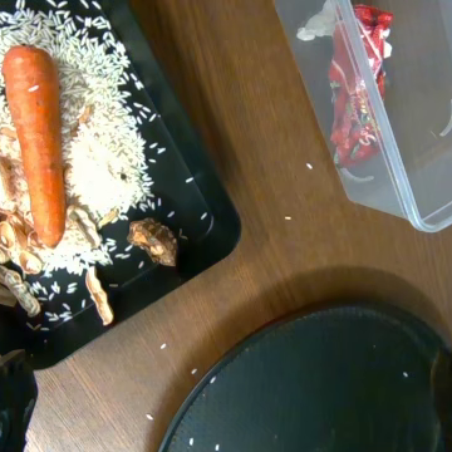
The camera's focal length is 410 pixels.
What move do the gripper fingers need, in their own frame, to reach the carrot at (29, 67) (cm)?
Left by 12.7 cm, up by 5.1 cm, forward by 19.6 cm
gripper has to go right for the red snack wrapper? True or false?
True
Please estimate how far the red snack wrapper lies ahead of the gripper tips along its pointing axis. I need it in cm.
24.2 cm
